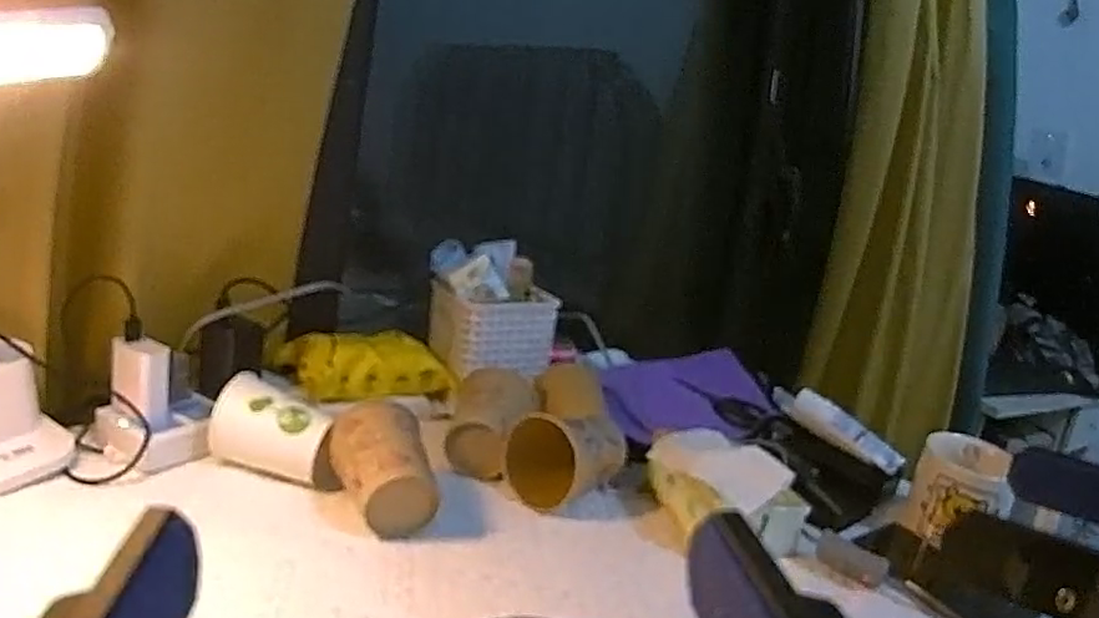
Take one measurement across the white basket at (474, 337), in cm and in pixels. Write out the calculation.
True size ≈ 11.7 cm
Edge pixels: (430, 328), (553, 336)
Size in pixels = √((553 - 430)² + (336 - 328)²) = 123 px
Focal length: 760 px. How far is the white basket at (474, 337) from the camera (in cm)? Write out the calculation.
Distance = focal length · true size / size in pixels = 760 · 11.7 / 123 = 72.3 cm
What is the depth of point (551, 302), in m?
0.72
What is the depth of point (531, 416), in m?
0.56
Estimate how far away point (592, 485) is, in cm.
56.5
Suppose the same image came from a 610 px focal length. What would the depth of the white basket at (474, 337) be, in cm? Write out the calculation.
Distance = focal length · true size / size in pixels = 610 · 11.7 / 123 = 58.0 cm
